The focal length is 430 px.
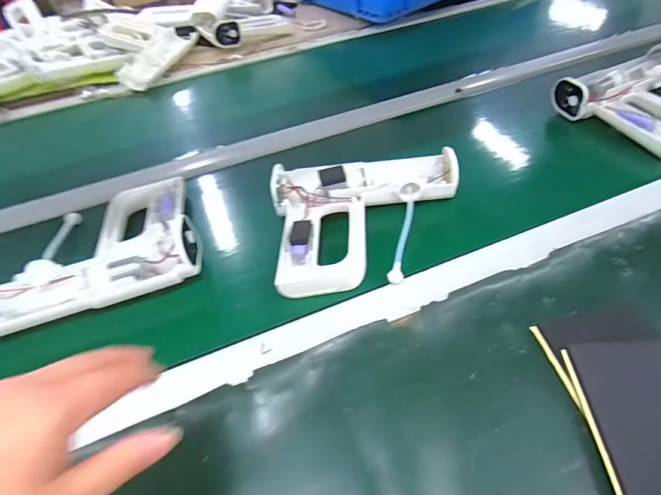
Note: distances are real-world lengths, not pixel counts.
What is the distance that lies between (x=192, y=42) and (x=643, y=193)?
87.4 cm

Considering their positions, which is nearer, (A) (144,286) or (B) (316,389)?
(B) (316,389)

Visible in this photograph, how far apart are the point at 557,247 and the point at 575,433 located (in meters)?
0.194

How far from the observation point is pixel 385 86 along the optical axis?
3.498 ft

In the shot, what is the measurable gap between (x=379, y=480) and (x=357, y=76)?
2.962 ft

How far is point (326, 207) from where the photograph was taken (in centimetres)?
48.9

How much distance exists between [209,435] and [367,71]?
0.888m

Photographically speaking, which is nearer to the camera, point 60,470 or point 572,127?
point 60,470

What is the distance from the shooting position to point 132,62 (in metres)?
0.854

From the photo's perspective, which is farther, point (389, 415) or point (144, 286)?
point (144, 286)

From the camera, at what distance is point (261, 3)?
104.9 centimetres

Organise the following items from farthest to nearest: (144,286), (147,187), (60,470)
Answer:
(147,187), (144,286), (60,470)

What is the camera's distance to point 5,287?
1.480 feet

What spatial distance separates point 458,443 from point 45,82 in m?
0.965

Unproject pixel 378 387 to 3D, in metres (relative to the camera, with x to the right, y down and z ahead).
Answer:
(0.040, 0.113, 0.345)

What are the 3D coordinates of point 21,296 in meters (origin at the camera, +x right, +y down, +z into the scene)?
(-0.311, 0.049, 0.454)

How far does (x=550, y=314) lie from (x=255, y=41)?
2.779ft

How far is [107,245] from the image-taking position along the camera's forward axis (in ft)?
1.606

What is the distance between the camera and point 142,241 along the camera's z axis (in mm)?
493

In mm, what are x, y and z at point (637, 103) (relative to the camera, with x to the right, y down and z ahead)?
(427, -200, 574)

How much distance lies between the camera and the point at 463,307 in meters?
0.389

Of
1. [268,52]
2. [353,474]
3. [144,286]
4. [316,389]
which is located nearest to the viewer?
[353,474]

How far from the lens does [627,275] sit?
0.394 meters
